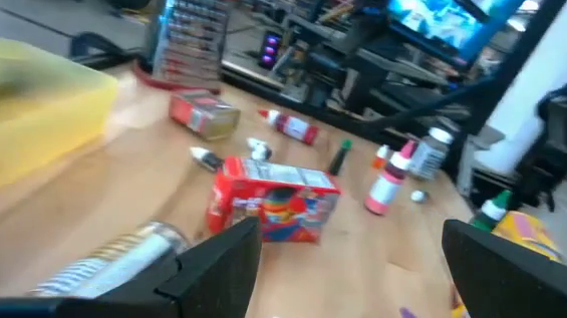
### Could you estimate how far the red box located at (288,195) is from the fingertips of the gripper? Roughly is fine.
Something like 19 centimeters.

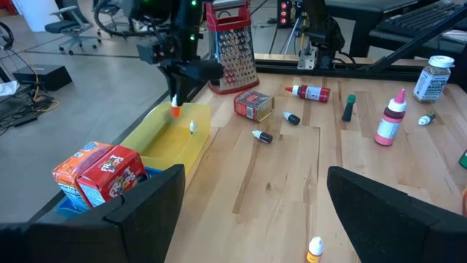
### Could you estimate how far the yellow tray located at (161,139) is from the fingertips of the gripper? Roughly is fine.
Something like 41 centimeters.

